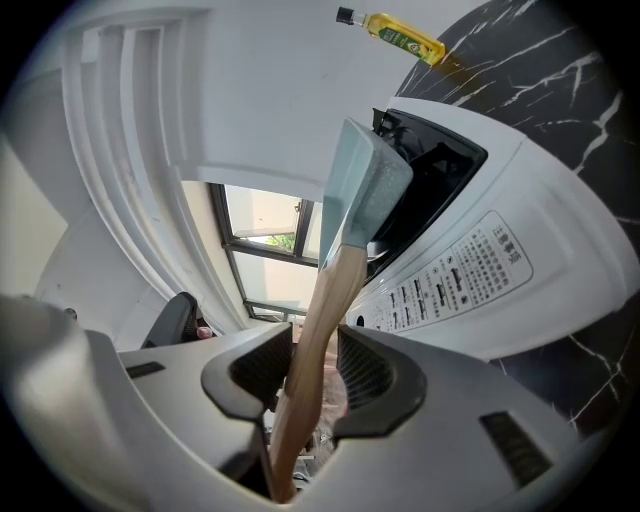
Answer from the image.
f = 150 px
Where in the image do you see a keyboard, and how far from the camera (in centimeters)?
Not in view.

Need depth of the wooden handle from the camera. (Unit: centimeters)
10.0

